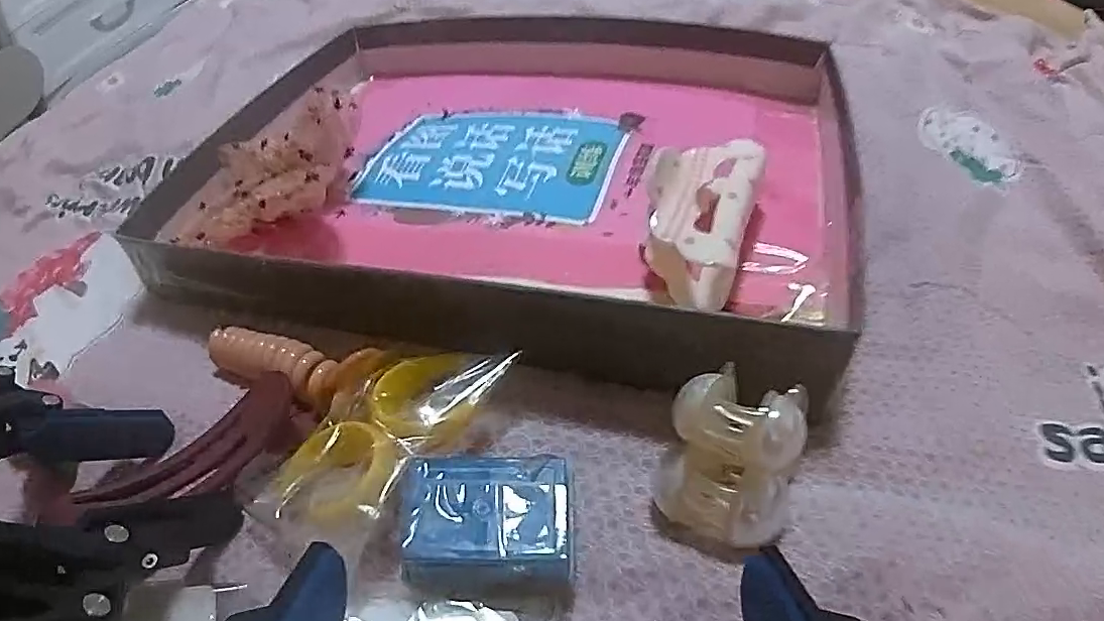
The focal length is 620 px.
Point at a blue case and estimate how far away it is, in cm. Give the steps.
Location: (485, 522)
Opposite edges: (400, 528), (572, 521)
Span in pixels = √((572 - 400)² + (528 - 521)²) = 172 px
Real span ≈ 4.3 cm
Distance from the camera = focal length · real span / span in pixels = 620 · 4.3 / 172 = 15.5 cm
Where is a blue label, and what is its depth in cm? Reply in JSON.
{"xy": [546, 167], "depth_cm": 26.9}
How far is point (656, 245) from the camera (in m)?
0.203
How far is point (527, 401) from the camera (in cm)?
19.5
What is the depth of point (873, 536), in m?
0.149
